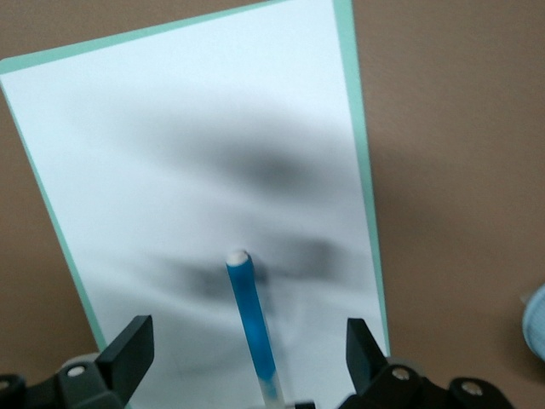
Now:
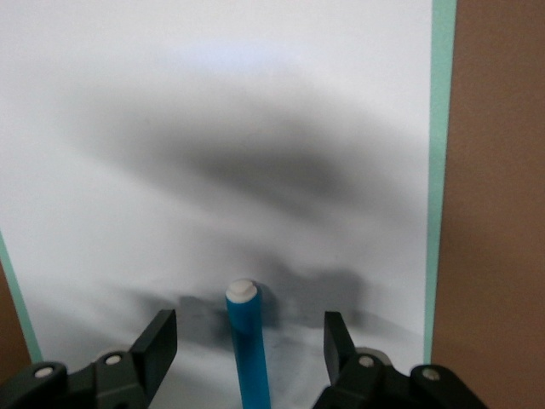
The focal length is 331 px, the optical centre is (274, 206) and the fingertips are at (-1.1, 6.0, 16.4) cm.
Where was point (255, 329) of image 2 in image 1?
[251, 290]
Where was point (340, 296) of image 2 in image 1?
[312, 257]
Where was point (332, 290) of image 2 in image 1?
[305, 252]
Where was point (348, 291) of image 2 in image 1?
[318, 253]
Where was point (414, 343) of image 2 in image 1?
[369, 289]
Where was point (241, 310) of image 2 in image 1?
[238, 273]
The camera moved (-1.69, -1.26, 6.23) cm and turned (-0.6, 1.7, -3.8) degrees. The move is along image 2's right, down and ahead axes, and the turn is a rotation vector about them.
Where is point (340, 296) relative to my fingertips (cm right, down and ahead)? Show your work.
In image 1: (312, 257)
Lens distortion: small
With the camera's turn undone = (312, 257) rotated by (0.6, -1.7, 3.8) degrees = (299, 255)
Disparity in x = 299 − 340 = -41 px
Pixels from centre = 299 − 274 = 25 px
Depth = (focal length × move right − pixels from centre × move ahead) / disparity = (331 × (-1.69) − 25 × 6.23) / (-41) = (-559.39 − 155.75) / (-41) = -715.14 / (-41) = 17.4 cm
Right of the camera = (x − centre x) × depth / focal length = (340 − 274) × 17.4 / 331 = 3.5 cm
Down from the camera = (y − centre y) × depth / focal length = (296 − 206) × 17.4 / 331 = 4.7 cm
Offset = (right, down, depth) − fingertips = (3.5, 4.7, 17.4) − (-1.1, 6.0, 16.4) = (4.6, -1.3, 1.0) cm
Between the fingers? maybe
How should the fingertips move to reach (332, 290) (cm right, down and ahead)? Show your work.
In image 1: (305, 252)
Lens distortion: small
With the camera's turn undone = (305, 252) rotated by (0.6, -1.7, 3.8) degrees = (292, 250)
Disparity in x = 292 − 332 = -40 px
Pixels from centre = 292 − 274 = 18 px
Depth = (focal length × move right − pixels from centre × move ahead) / disparity = (331 × (-1.69) − 18 × 6.23) / (-40) = (-559.39 − 112.14) / (-40) = -671.53 / (-40) = 16.8 cm
Right of the camera = (x − centre x) × depth / focal length = (332 − 274) × 16.8 / 331 = 2.9 cm
Down from the camera = (y − centre y) × depth / focal length = (290 − 206) × 16.8 / 331 = 4.3 cm
Offset = (right, down, depth) − fingertips = (2.9, 4.3, 16.8) − (-1.1, 6.0, 16.4) = (4.0, -1.7, 0.4) cm
Between the fingers? maybe
